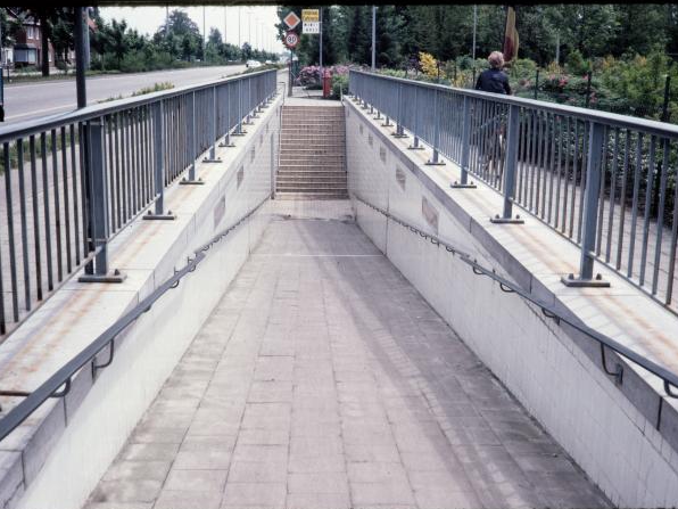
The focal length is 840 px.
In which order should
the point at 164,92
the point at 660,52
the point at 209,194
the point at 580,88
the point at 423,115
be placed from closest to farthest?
the point at 164,92 → the point at 209,194 → the point at 423,115 → the point at 660,52 → the point at 580,88

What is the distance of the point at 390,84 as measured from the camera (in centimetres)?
1596

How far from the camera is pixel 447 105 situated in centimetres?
983

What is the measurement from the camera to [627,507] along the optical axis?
368 centimetres

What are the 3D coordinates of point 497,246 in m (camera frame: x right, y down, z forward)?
(1.14, -0.06, 6.06)

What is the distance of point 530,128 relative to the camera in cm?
671

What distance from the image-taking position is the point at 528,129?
21.2ft

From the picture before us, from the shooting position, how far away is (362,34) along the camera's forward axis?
5374cm

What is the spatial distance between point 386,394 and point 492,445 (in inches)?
39.4

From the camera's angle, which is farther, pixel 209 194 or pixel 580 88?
pixel 580 88

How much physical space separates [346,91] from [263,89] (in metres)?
16.4

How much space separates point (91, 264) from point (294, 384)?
1608 millimetres

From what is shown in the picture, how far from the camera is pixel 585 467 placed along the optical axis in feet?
13.8

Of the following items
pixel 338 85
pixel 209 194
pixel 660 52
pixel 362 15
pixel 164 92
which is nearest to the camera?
pixel 164 92

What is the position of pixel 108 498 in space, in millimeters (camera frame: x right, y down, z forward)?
(-1048, 1107, 3797)

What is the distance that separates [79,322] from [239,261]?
6.68 metres

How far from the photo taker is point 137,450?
4416mm

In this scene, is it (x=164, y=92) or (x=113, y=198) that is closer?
(x=113, y=198)

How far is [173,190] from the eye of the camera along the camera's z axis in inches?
310

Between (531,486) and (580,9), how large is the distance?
3649 cm

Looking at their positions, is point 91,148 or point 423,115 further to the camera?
point 423,115

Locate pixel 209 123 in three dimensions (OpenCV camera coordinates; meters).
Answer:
(-1.55, -1.57, 10.08)

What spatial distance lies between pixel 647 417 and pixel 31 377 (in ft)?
8.10
